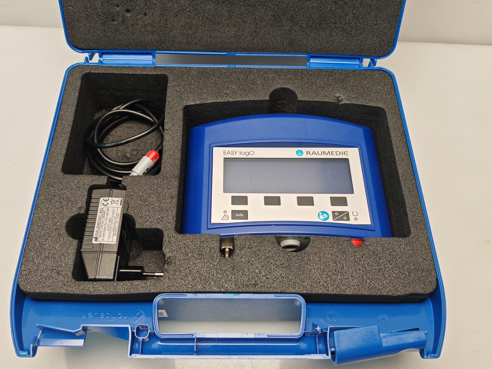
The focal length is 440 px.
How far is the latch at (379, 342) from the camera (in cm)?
37.3
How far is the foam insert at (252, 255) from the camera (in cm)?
48.2
